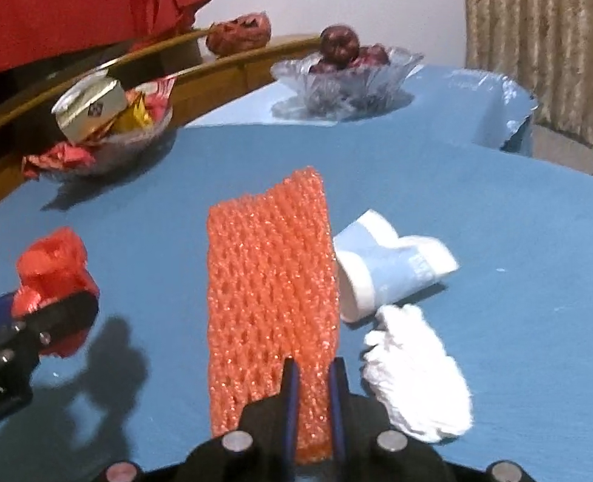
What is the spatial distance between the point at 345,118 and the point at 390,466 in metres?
0.597

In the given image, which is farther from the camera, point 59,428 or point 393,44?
point 393,44

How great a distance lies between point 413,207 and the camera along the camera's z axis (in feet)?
1.097

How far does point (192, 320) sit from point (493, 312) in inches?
8.61

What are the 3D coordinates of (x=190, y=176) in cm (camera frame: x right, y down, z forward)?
(-14.5, -9.0, 49.6)

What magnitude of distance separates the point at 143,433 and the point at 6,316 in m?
0.111

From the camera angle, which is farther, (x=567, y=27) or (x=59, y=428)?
(x=567, y=27)

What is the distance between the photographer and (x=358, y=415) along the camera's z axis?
86mm

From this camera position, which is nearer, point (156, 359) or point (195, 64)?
point (156, 359)

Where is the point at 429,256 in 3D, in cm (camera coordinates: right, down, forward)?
(8.5, 0.9, 22.9)

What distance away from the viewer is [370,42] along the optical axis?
6.002 feet

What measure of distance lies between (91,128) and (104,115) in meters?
0.029

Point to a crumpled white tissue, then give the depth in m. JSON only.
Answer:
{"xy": [415, 368], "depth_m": 0.169}

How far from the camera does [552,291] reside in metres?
0.223

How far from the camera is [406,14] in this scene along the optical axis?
71.31 inches

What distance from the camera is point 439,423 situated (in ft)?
0.486

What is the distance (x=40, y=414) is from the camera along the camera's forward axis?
0.709 ft

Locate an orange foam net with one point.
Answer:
[272,289]

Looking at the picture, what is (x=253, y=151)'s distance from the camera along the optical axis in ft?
1.671
